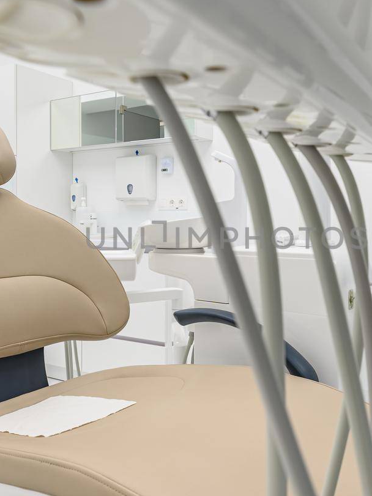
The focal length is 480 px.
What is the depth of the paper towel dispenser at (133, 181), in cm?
338.9
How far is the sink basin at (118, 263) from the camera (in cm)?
172.9
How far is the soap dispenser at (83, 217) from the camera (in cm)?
369.9
